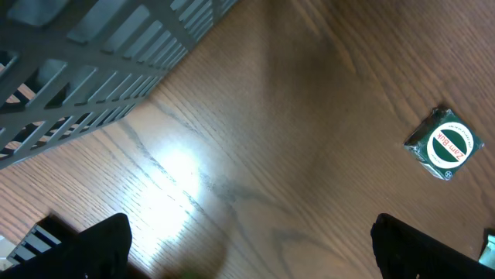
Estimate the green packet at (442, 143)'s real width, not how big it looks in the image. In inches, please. 2.7 in
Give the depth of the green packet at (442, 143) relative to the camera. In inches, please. Roughly 11.9 in from the viewpoint.
